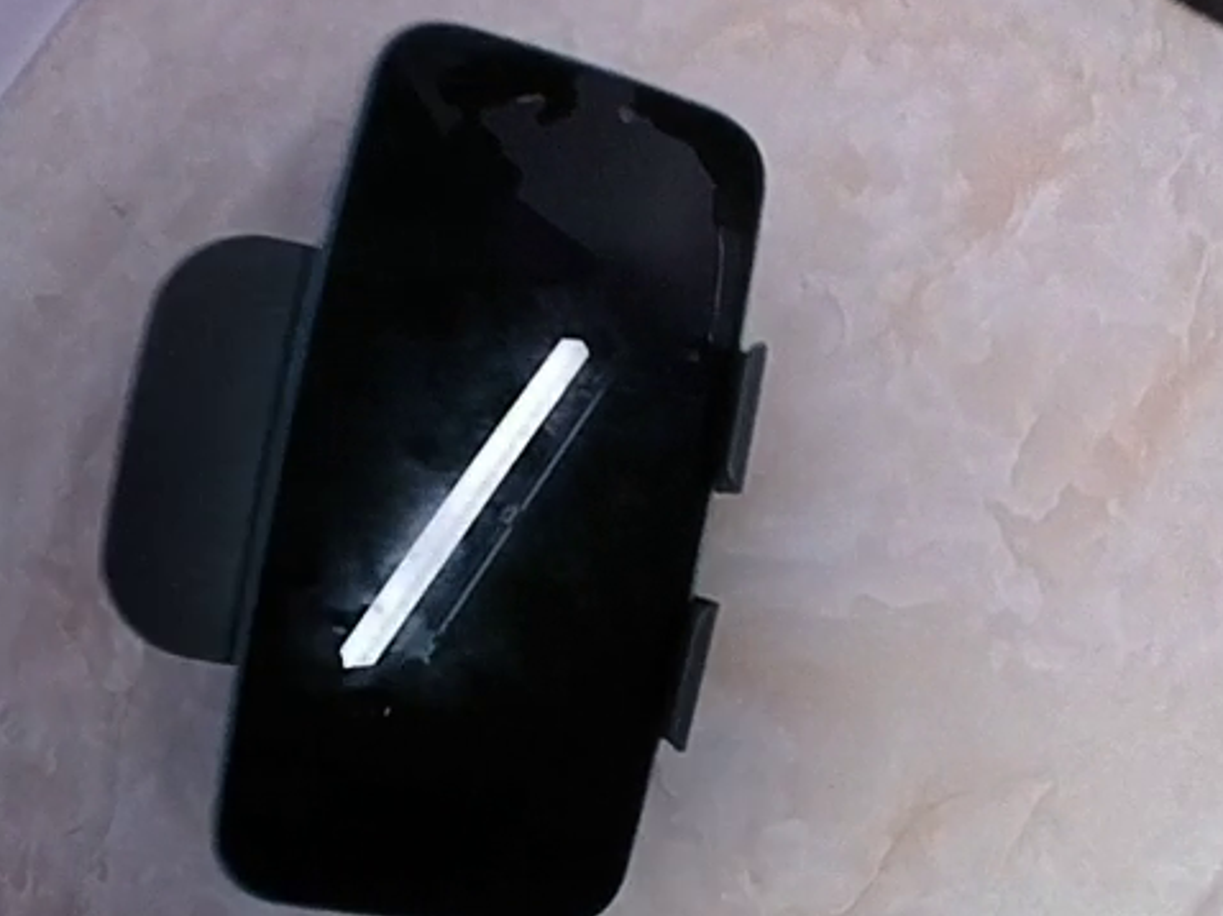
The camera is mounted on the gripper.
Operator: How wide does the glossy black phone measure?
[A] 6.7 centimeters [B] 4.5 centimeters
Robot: A
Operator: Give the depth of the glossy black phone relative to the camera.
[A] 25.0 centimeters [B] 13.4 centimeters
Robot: B
